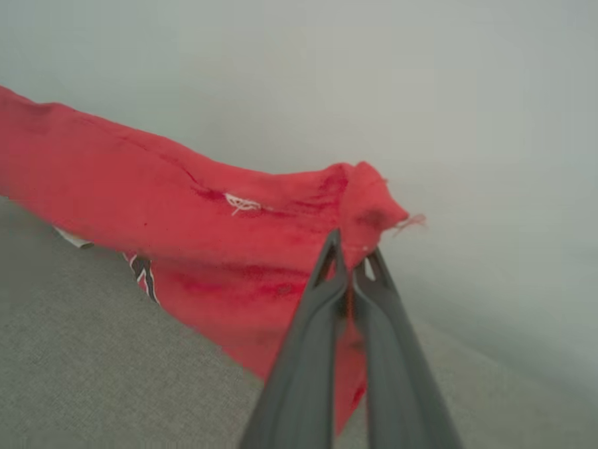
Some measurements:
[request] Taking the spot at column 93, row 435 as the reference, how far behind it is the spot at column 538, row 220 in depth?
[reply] Approximately 73 millimeters
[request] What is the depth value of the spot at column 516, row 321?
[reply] Approximately 364 millimeters
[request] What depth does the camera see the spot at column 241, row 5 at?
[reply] Approximately 336 millimeters
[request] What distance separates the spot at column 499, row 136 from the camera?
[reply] Approximately 268 millimeters
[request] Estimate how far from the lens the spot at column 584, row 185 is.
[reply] Approximately 250 millimeters
